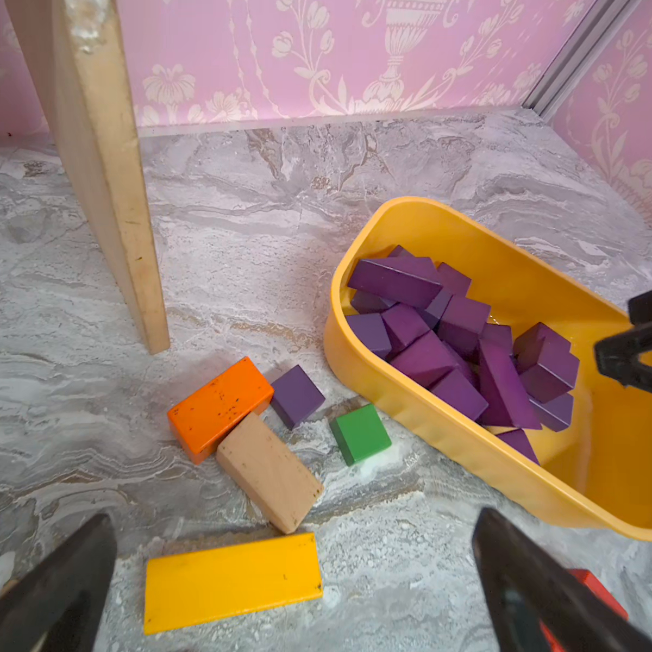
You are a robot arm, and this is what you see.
Question: What's the planar correction from the current tool axis to the yellow block @ (233, 581)?
Answer: Jog 33 millimetres to the left and 111 millimetres down.

Question: Report the distance the yellow block @ (233, 581) lies ahead of the fingertips along the gripper's heading.
Answer: Around 50 millimetres forward.

Question: I'd like the distance from the camera to the bin @ (626, 480).
Answer: Maybe 246 millimetres.

Question: Is the purple cube @ (296, 396) within 33 millimetres of the gripper's line of approach? Write 1 for yes and 0 for no.
Answer: 0

